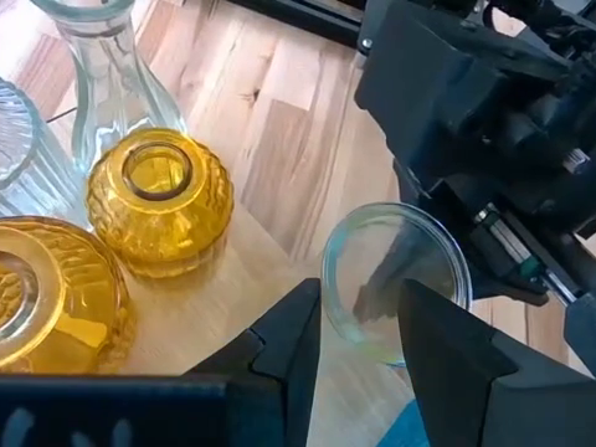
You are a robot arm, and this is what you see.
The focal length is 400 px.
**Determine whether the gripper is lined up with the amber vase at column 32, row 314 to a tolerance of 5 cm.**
No.

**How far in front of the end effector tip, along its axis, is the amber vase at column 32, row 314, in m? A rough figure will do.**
0.01

